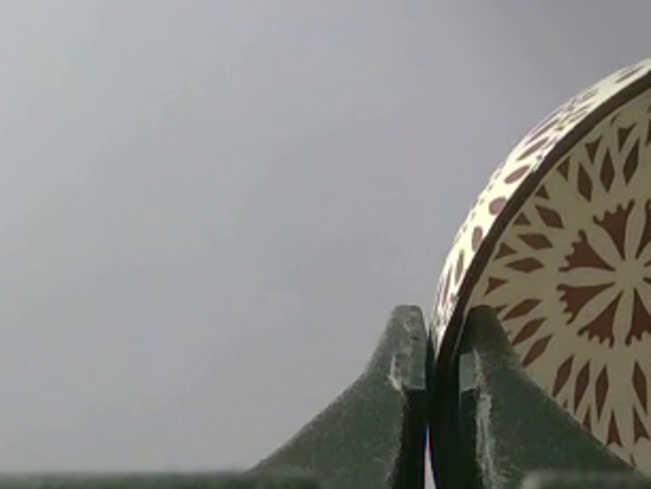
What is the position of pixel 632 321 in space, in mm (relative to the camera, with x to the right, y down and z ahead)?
(68, 17, 178)

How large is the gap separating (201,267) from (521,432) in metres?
0.538

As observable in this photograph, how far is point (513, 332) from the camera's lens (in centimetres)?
16.8

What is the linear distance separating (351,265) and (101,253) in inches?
7.39

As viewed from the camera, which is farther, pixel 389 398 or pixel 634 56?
pixel 634 56

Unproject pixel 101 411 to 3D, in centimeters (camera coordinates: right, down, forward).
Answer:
(-16.2, 12.2, 64.8)

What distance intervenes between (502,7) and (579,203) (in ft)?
1.323

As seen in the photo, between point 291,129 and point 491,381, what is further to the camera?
point 291,129

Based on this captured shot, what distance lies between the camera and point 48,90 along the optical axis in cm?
64.1

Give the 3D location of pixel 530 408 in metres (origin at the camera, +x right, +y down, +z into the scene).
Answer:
(0.023, 0.019, 0.094)

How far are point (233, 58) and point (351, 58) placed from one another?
0.084 m

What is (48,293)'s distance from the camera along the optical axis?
654 mm

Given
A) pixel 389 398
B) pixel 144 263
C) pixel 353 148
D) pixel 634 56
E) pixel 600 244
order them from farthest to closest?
pixel 144 263
pixel 353 148
pixel 634 56
pixel 600 244
pixel 389 398

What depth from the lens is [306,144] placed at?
583 mm

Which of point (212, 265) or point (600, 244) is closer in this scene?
point (600, 244)

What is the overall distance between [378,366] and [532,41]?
0.461m

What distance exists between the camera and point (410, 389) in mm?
103

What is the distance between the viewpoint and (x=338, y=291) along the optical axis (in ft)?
1.918

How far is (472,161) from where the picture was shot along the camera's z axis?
1.801 ft

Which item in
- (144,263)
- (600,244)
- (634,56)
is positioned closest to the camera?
(600,244)

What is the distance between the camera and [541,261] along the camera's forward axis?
167 millimetres

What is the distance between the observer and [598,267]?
173 millimetres

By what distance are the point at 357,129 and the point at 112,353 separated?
246 millimetres
